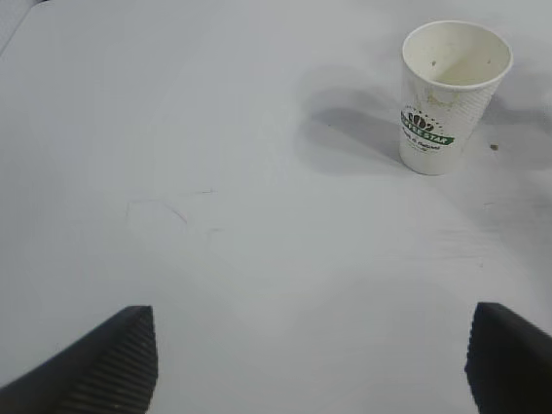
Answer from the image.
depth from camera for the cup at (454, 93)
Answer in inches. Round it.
15 inches
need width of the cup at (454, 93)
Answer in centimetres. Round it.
8 centimetres
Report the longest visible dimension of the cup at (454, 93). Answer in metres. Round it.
0.13 metres
